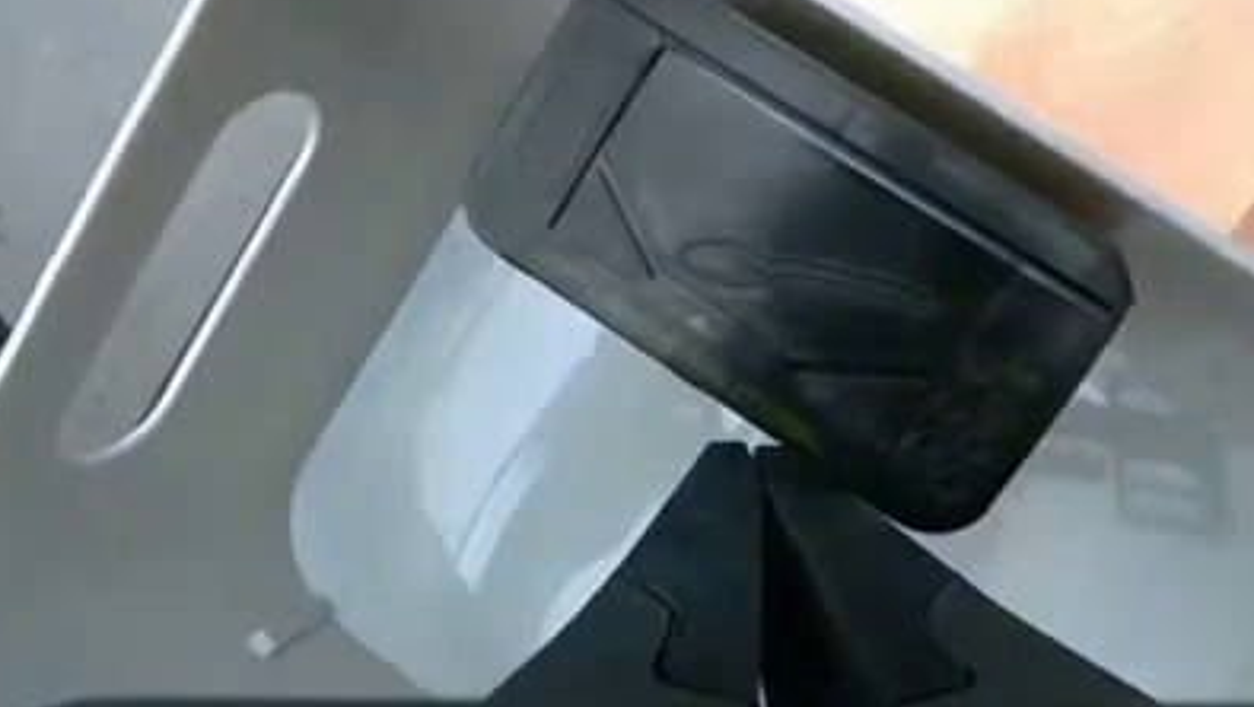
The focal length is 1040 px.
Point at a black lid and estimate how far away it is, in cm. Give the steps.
Position in the image: (790, 253)
Opposite edges: (525, 75), (1054, 417)
Span in the image = √((1054 - 525)² + (417 - 75)²) = 630 px
Actual span ≈ 5.5 cm
Depth = focal length · actual span / span in the image = 1040 · 5.5 / 630 = 9.1 cm
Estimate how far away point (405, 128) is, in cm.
14.9
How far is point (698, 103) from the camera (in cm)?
8.9
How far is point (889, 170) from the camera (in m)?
0.09
